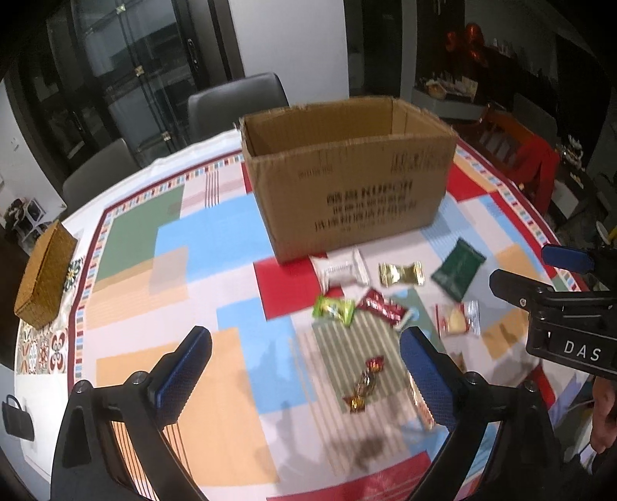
1. What is the depth value of the point at (x=320, y=261) in millimeters?
Close to 278 mm.
2. What is the depth value of the point at (x=420, y=186) in millimeters?
Close to 244 mm.
3. What is the depth value of the point at (x=319, y=281) in millimeters?
Close to 269 mm.
4. What is the depth value of the point at (x=477, y=179) in millimeters?
Close to 376 mm.
5. What is the depth value of the point at (x=409, y=344) in millimeters?
Close to 100 mm.
6. What is the depth value of the point at (x=198, y=254) in millimeters?
Close to 335 mm.
7. So how far is the point at (x=420, y=186) from the point at (x=198, y=254) in millimeters?
The distance is about 319 mm.
8. I'd like the distance from the camera to the point at (x=183, y=88). (Unit: millimeters)
Maybe 975 mm.
